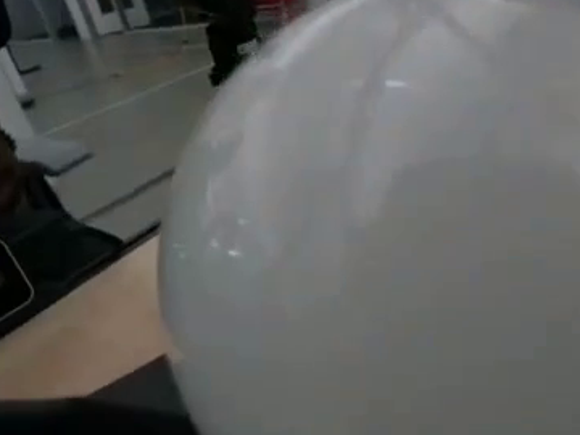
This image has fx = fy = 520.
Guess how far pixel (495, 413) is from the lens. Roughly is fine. roughly 43 mm
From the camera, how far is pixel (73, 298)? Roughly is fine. roughly 337 mm
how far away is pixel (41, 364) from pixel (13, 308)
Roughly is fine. roughly 49 mm
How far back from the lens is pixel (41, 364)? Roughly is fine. roughly 286 mm
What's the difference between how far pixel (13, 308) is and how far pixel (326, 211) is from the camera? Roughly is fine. roughly 270 mm
